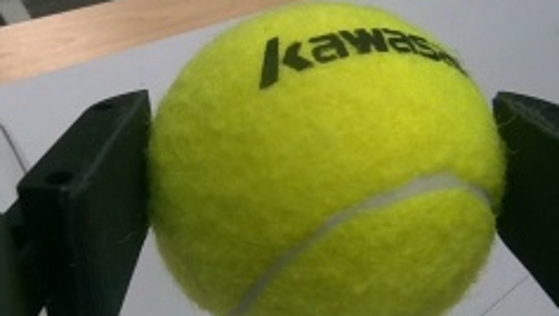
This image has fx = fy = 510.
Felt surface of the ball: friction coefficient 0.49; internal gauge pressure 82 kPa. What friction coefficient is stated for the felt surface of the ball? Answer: The stated friction coefficient of the felt surface is 0.49.
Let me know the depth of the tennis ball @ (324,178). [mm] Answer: The depth is 66 mm.
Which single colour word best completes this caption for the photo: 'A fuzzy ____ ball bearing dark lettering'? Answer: Yellow
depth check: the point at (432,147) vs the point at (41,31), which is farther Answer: It's the point at (41,31).
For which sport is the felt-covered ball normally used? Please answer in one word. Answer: Tennis
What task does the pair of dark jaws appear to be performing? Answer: Gripping a ball
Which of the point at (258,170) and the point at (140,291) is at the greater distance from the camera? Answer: the point at (140,291)
